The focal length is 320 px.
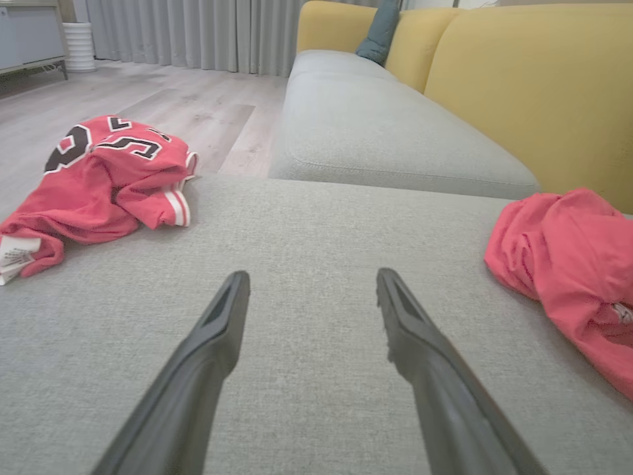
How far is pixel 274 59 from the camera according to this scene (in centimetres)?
340.6

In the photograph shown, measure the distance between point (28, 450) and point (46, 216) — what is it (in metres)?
0.183

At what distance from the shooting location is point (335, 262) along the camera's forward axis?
281 mm

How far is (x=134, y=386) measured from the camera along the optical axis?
7.01 inches

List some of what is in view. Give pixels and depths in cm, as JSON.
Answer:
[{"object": "garment", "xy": [601, 276], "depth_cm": 21.1}]

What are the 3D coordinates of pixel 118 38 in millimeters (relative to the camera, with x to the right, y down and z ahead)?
(-2000, -2013, 3217)

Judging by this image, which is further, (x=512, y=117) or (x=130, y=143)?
(x=512, y=117)

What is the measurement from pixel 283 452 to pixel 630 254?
0.809ft

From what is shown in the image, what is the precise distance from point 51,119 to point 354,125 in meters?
1.756

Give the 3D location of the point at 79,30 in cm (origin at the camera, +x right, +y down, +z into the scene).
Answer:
(-190.2, -167.1, 252.6)

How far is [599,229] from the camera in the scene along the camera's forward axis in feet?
0.747

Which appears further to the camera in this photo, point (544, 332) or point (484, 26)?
point (484, 26)

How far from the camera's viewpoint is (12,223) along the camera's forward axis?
0.236 m

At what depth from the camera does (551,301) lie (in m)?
0.225

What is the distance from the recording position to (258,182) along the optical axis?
1.417 ft

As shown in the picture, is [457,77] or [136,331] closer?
[136,331]

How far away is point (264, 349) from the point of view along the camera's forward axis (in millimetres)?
204
